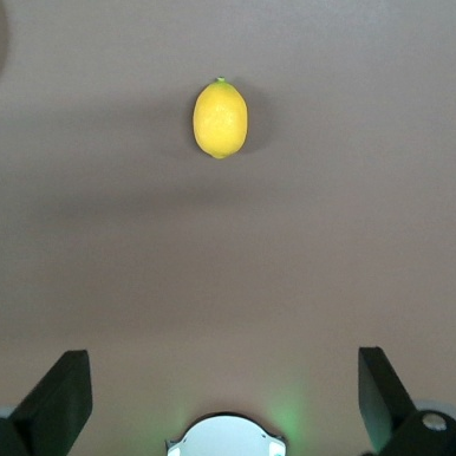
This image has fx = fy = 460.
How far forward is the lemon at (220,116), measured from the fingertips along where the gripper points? 0.347 m
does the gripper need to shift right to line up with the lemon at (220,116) No
